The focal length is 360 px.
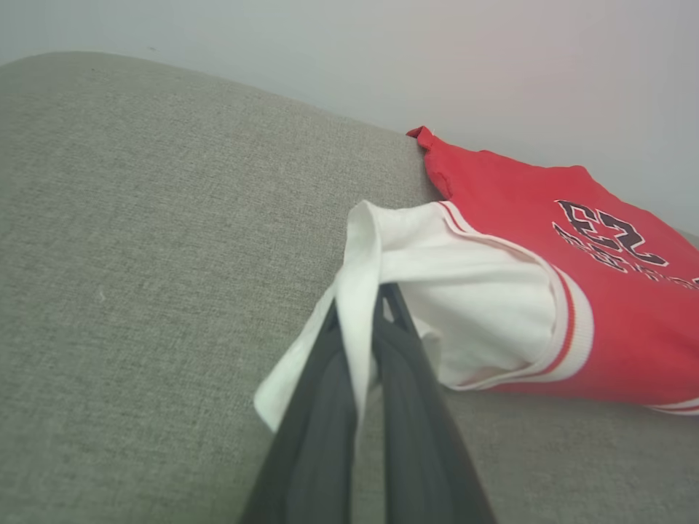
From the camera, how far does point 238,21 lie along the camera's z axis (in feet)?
1.45

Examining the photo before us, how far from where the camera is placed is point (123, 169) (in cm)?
21.8

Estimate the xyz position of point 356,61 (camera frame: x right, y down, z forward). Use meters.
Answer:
(0.008, -0.263, 0.457)

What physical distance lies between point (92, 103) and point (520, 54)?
0.46 metres

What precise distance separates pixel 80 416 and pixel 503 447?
17.0cm

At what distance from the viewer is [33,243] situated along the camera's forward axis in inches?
6.84

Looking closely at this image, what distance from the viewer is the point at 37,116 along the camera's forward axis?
239 mm

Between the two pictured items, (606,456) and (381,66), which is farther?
(381,66)

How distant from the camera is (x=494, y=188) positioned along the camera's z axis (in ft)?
0.93

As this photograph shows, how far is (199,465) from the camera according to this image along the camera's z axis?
131 mm

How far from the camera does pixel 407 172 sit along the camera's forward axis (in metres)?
0.29

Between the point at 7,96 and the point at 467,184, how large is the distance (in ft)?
1.10

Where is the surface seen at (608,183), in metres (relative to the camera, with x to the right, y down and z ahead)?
(0.416, -0.127, 0.530)

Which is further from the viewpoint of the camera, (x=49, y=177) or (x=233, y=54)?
(x=233, y=54)

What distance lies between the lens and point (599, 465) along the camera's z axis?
16.0 cm

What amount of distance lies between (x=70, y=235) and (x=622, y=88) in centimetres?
60.0

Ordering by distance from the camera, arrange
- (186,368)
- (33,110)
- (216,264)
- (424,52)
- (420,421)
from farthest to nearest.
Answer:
1. (424,52)
2. (33,110)
3. (216,264)
4. (186,368)
5. (420,421)

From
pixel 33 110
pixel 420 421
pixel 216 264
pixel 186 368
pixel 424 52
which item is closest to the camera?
pixel 420 421

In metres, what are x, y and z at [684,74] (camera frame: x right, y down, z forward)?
(0.437, -0.246, 0.405)

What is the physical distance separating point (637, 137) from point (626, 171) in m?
0.06

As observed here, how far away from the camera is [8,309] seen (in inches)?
5.97

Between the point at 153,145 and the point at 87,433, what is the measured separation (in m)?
0.18

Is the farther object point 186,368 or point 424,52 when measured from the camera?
point 424,52
